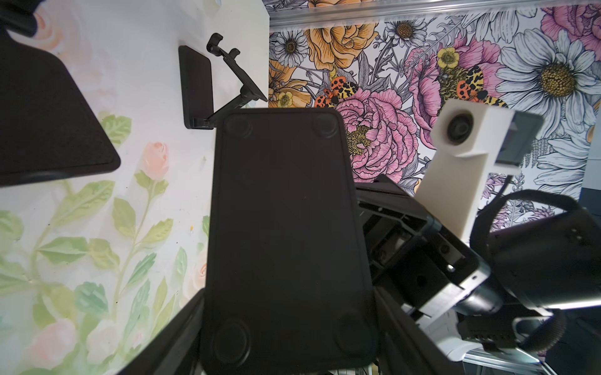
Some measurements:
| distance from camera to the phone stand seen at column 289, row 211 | 101mm |
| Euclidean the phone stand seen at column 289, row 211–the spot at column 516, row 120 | 148mm |
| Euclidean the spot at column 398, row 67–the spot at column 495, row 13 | 280mm |
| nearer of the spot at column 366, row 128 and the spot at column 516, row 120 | The spot at column 516, row 120 |
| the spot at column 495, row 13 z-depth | 602mm |
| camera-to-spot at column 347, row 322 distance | 85mm |
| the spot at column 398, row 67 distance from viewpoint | 665mm |
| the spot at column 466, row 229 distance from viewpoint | 142mm |
